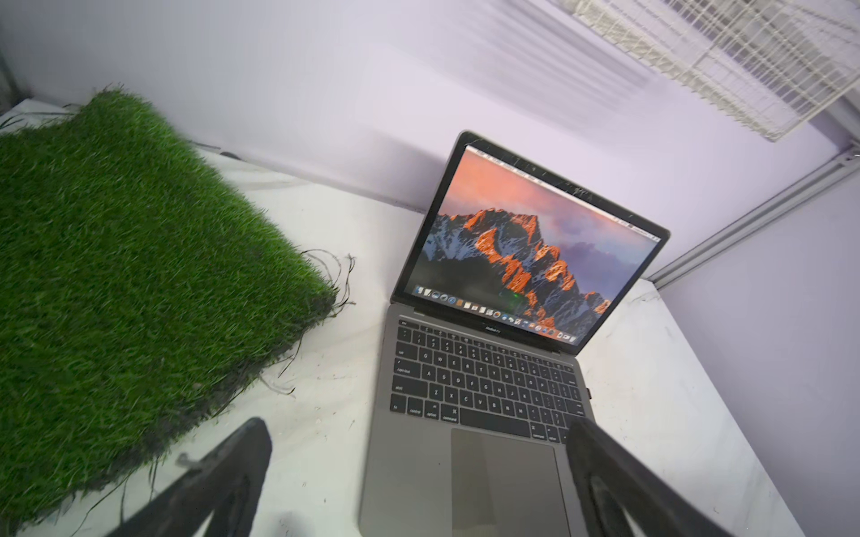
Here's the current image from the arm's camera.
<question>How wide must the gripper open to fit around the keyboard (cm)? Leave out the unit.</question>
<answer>10.5</answer>
